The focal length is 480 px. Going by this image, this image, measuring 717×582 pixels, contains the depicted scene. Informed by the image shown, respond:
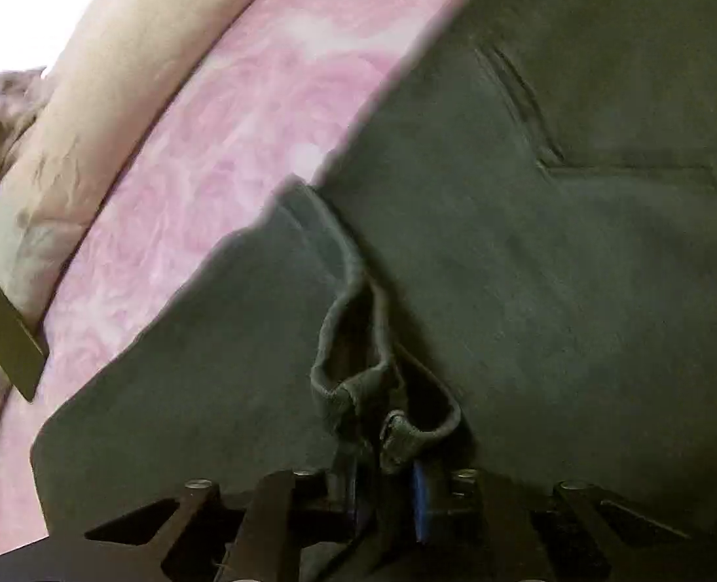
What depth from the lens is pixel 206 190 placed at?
1.096 ft

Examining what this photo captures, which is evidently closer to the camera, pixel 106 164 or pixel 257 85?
pixel 257 85

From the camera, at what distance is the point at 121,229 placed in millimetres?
408

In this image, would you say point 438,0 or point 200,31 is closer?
point 438,0

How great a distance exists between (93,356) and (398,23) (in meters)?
0.344

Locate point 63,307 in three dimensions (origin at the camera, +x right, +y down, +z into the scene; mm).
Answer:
(-314, 11, 448)

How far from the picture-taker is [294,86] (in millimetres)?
315

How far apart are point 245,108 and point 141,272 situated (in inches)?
5.85

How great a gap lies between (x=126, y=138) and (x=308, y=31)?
21.6 cm

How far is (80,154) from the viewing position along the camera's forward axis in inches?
16.39

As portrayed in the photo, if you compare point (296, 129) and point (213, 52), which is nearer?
point (296, 129)

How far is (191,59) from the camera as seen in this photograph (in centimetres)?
40.3

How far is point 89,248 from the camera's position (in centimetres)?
44.9

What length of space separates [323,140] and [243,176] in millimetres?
69

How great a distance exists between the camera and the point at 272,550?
0.062m

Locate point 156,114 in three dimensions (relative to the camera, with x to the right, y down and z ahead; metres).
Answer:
(-0.198, -0.177, 0.427)

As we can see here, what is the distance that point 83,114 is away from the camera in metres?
0.405
